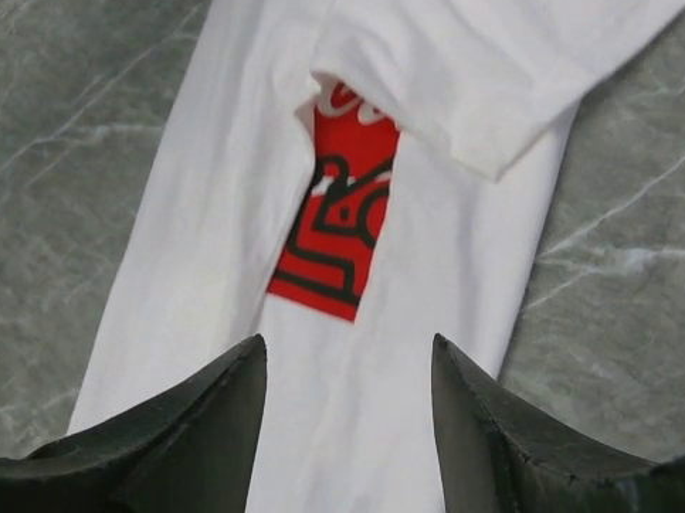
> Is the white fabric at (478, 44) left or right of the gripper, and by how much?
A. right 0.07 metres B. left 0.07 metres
A
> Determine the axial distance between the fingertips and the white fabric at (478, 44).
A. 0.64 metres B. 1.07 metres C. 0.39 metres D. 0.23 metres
D
